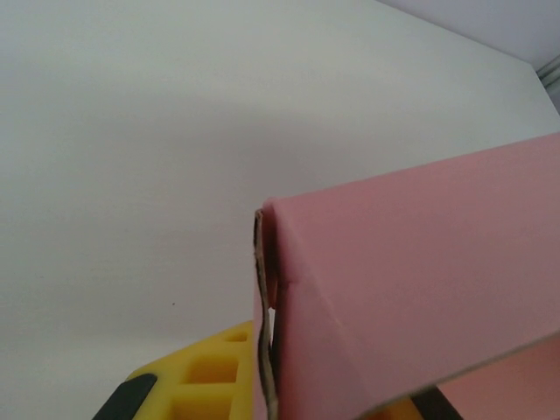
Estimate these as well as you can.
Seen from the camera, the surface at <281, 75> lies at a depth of 0.34 metres.
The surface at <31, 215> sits 0.20 metres from the camera.
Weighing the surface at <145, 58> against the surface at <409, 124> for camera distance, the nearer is the surface at <145, 58>.
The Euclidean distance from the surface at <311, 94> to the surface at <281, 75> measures 0.04 metres.
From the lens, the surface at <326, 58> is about 0.38 metres away.
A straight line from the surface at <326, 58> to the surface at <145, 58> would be 0.20 metres long.
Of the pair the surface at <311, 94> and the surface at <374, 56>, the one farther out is the surface at <374, 56>.
